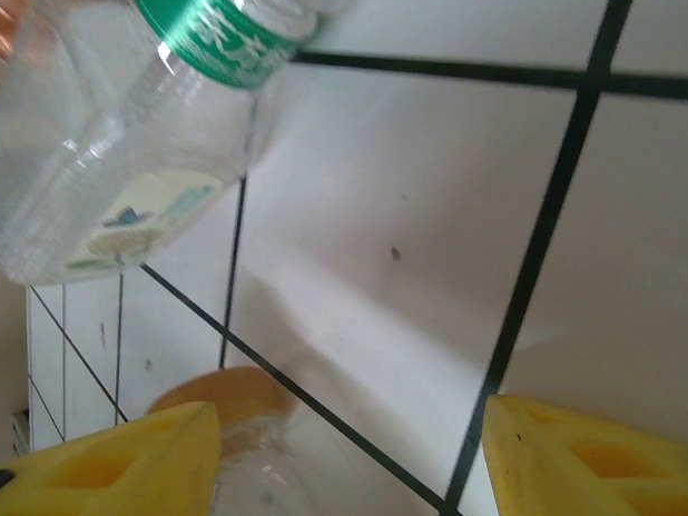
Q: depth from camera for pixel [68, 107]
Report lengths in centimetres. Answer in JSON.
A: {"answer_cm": 11.0}
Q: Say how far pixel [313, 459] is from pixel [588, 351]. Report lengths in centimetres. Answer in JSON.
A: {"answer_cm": 9.3}
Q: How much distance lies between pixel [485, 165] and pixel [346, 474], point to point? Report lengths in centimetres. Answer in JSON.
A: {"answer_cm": 9.6}
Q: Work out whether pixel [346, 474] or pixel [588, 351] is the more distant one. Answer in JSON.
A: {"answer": "pixel [346, 474]"}
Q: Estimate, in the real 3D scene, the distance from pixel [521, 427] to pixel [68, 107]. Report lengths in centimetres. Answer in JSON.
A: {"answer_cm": 12.6}
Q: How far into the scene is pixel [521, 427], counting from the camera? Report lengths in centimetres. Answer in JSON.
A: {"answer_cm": 7.5}
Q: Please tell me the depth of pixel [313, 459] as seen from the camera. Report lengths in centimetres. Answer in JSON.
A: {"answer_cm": 14.0}
